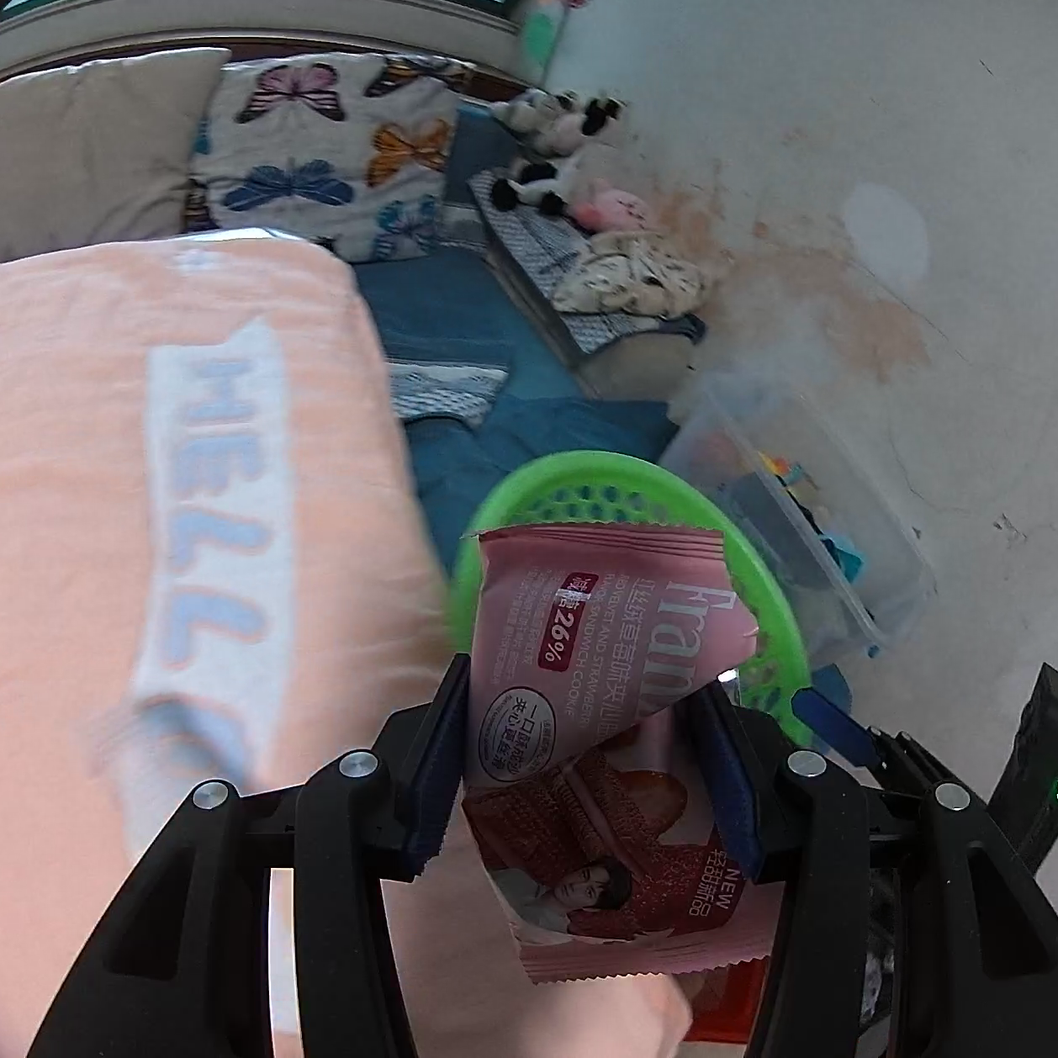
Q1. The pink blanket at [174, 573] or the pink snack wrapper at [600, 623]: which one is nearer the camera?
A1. pink snack wrapper

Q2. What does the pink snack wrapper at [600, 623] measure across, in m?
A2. 0.055

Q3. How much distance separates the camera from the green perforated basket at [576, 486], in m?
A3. 0.350

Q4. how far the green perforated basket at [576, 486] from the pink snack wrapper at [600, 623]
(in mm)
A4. 256

